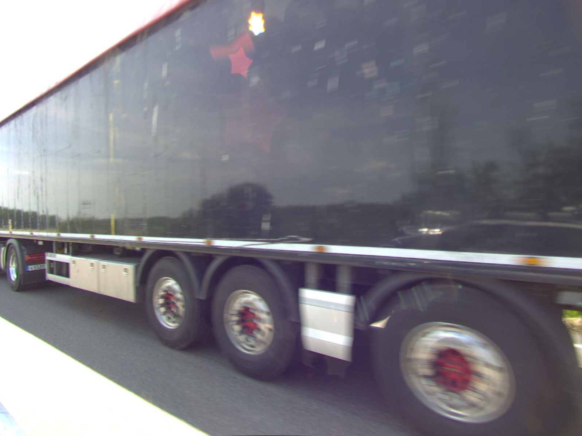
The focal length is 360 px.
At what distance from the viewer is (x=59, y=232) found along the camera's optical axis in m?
5.88

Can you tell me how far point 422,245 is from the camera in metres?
2.33

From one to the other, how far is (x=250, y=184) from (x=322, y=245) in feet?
2.88

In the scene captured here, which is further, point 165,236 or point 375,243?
point 165,236

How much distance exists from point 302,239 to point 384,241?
2.20 feet

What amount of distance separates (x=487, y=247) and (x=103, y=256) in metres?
6.62

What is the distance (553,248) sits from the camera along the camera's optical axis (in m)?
1.97

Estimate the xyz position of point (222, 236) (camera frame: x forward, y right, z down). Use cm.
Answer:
(344, -66, 17)

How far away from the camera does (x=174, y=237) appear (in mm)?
3809

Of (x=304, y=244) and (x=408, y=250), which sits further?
(x=304, y=244)

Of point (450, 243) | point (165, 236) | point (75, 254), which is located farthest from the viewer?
point (75, 254)

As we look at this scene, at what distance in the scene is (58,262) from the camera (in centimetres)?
623

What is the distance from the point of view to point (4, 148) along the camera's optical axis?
849 centimetres

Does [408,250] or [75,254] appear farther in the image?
[75,254]

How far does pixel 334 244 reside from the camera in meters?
2.67

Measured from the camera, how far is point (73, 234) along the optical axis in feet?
18.5

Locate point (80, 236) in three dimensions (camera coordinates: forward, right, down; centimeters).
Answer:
(533, -319, 27)

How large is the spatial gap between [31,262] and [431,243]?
7353 mm

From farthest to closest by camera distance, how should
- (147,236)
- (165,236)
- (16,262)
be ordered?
1. (16,262)
2. (147,236)
3. (165,236)

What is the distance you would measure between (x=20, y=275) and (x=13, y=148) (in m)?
3.27

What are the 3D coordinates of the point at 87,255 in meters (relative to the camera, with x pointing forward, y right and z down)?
(6.54, -3.77, 0.67)

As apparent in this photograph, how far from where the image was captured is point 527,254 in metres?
2.04

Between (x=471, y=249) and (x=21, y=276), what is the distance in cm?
1021
